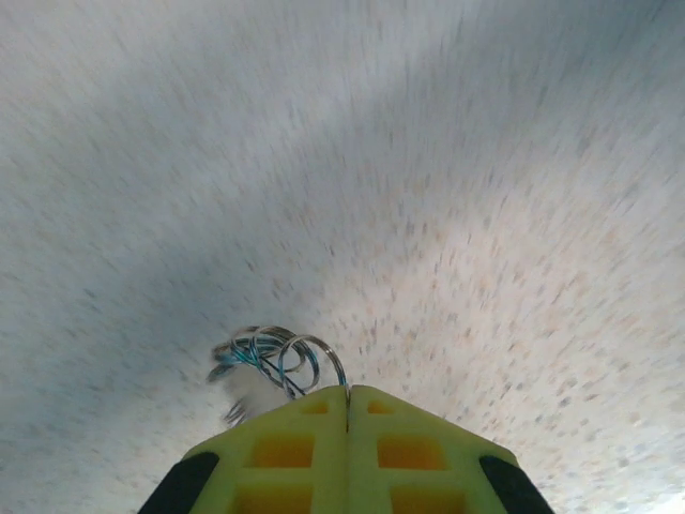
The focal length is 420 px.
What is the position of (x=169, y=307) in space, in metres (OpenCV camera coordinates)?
(-0.103, 0.031, 0.248)

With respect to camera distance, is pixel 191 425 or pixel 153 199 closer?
pixel 191 425

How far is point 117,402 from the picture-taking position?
9.63 inches

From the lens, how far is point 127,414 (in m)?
0.242

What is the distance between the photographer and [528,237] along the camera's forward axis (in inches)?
8.45

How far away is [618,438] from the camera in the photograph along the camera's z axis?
0.628 feet

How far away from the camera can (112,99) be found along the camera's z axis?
0.928ft

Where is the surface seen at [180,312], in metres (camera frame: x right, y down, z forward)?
(-0.096, 0.033, 0.246)

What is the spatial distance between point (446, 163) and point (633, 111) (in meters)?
0.098

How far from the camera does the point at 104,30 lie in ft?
0.967

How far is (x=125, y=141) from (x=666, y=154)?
31.6 cm

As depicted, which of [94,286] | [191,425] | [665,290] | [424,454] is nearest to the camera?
[424,454]

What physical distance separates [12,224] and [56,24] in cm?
15.2

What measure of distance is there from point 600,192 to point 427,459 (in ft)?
0.640

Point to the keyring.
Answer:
[287,359]

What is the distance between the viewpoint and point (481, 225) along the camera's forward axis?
220mm

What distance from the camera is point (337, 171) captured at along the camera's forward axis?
0.242 meters

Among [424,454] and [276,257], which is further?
[276,257]
